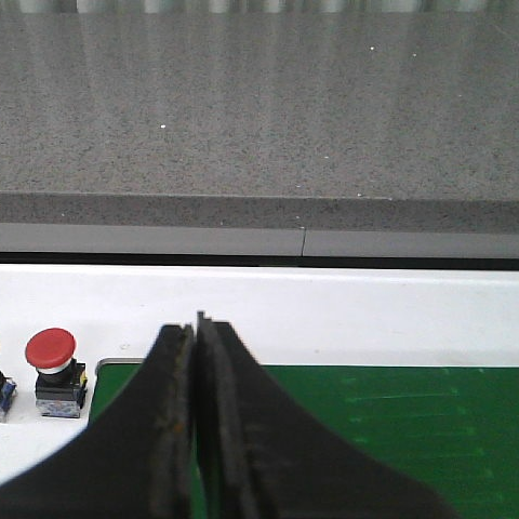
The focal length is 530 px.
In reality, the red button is 1.5 inches wide.
